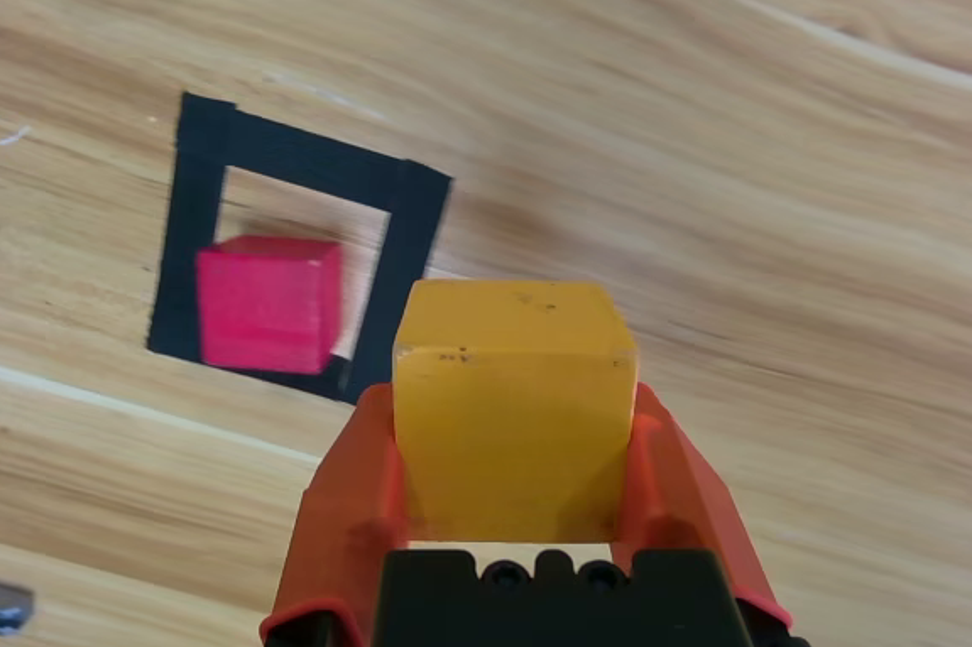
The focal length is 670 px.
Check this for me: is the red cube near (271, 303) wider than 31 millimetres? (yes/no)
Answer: Yes
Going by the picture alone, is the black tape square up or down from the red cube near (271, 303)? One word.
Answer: up
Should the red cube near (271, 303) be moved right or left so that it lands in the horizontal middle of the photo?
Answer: right
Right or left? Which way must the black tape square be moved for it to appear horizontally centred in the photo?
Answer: right
